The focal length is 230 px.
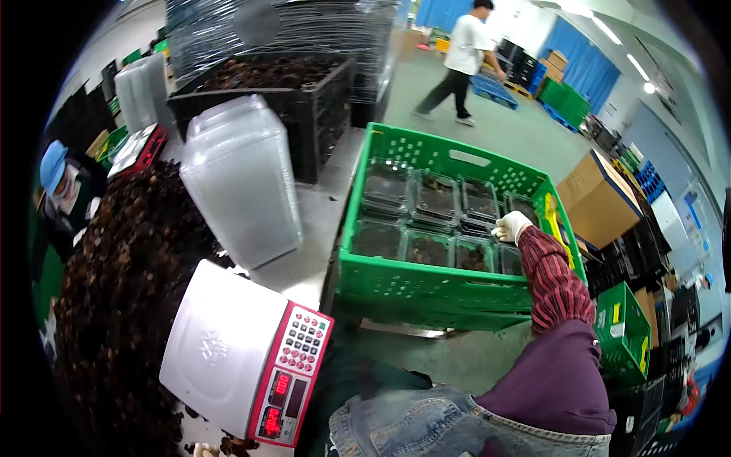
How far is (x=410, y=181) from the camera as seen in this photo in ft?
2.019

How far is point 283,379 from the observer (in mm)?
342

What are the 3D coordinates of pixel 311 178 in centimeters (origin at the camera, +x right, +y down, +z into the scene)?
(-21.2, -17.5, 62.3)

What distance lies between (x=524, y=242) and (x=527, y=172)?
36.8 cm

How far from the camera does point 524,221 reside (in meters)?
0.448

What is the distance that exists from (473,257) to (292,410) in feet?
1.907

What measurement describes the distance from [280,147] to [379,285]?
0.306 m

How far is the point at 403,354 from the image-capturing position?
1190 millimetres

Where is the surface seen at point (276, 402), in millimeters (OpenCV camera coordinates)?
(-200, 294, 315)

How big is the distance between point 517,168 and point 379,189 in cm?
46.1

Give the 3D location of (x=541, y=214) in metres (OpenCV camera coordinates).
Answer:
(0.530, -0.089, 0.666)

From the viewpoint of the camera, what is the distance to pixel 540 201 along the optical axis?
2.222 ft

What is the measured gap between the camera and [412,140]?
1.996ft

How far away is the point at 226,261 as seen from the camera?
49.0 cm

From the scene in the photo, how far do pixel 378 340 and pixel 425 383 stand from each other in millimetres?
831

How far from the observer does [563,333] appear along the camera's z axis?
0.235 m

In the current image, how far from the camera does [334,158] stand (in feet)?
2.401

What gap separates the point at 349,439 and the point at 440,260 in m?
0.468
